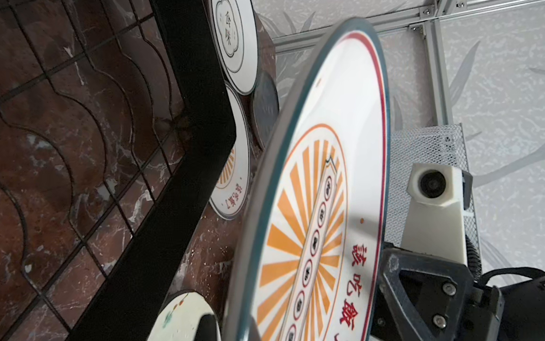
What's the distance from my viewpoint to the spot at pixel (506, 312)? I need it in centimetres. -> 28.1 centimetres
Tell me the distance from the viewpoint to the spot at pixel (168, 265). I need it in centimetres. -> 21.0 centimetres
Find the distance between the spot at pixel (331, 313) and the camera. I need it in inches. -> 8.0 inches
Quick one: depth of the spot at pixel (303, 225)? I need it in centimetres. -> 14.6 centimetres
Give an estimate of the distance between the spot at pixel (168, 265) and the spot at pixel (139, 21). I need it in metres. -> 0.189 metres
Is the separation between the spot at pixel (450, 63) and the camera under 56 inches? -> yes
